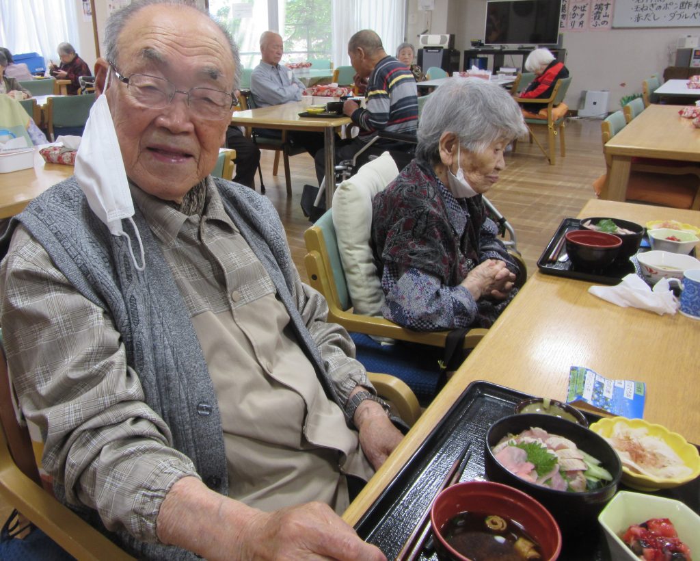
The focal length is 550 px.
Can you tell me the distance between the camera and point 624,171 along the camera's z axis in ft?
9.21

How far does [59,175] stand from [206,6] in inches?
63.2

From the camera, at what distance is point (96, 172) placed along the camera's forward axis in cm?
80

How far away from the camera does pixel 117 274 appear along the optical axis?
838 mm

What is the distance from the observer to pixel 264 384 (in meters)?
1.00

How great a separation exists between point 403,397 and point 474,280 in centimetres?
50

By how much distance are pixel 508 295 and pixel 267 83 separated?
413cm

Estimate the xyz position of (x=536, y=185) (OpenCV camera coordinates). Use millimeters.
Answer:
(1820, -922, 5348)

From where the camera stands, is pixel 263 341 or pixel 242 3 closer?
pixel 263 341

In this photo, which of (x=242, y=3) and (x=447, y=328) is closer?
(x=447, y=328)

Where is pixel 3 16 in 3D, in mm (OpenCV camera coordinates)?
(-4473, -3404, 7098)

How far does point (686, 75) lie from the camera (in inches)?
324

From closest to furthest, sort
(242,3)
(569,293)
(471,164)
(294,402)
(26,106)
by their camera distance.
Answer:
(294,402) → (569,293) → (471,164) → (26,106) → (242,3)

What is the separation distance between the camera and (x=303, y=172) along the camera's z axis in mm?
5891

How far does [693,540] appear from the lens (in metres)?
0.60

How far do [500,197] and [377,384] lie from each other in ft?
13.2

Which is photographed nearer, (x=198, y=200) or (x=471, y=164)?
(x=198, y=200)

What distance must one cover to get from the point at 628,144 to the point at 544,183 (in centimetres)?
269

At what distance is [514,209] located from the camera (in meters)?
4.60

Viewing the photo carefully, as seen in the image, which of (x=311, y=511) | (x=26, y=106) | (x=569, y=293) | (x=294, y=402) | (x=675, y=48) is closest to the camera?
(x=311, y=511)

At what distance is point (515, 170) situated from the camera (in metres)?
5.99

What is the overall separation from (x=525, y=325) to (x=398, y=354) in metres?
0.54

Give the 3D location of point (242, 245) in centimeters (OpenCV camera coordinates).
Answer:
(-21, -7, 108)
